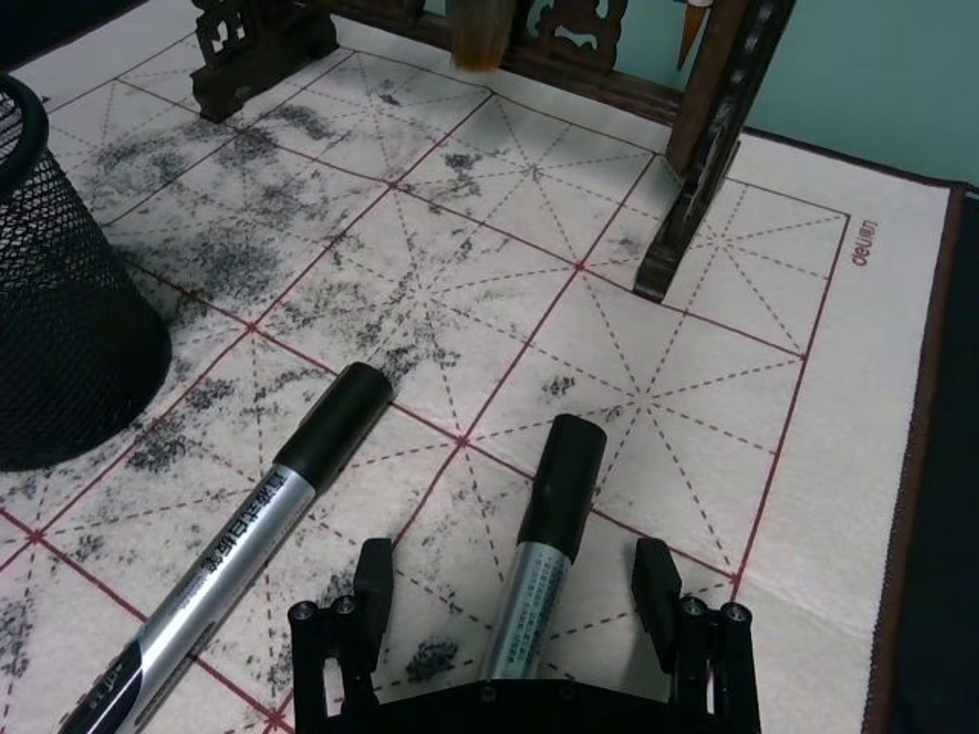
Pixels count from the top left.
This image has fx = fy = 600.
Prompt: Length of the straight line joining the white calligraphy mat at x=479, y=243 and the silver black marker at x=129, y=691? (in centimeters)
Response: ~20.0 centimetres

